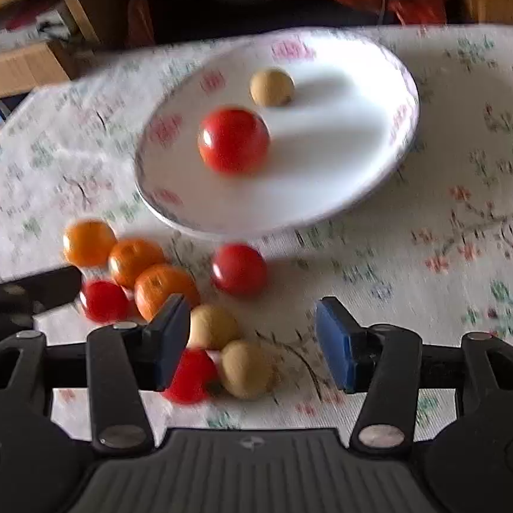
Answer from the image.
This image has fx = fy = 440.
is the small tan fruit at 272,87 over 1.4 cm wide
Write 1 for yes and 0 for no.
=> 1
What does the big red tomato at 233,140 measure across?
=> 4.2 cm
